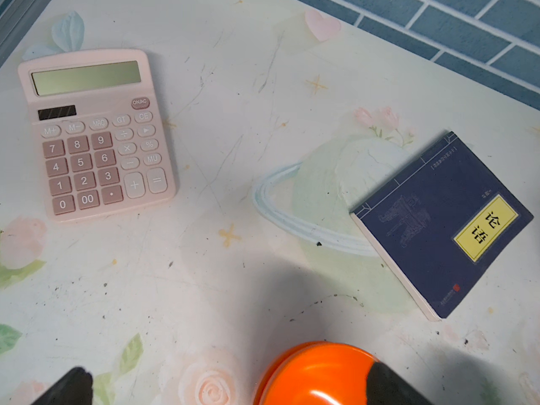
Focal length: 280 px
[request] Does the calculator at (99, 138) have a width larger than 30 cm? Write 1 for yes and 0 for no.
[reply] 0
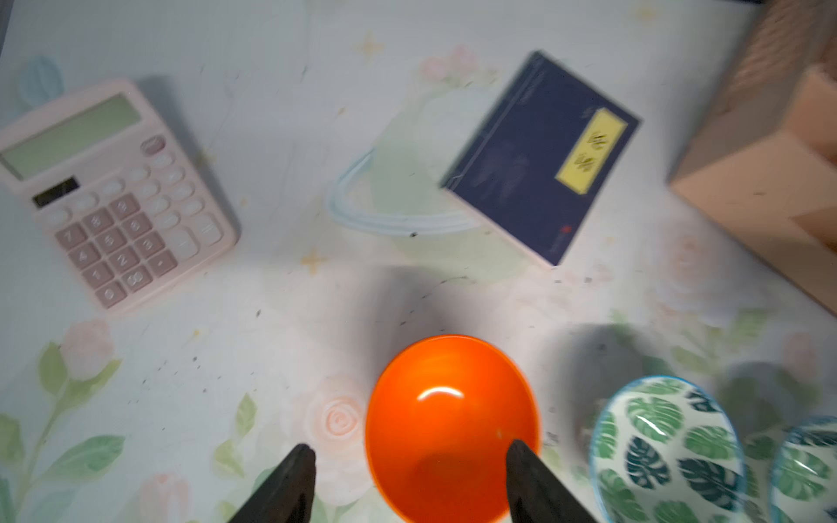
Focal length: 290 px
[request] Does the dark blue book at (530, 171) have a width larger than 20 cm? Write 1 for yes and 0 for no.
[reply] 0
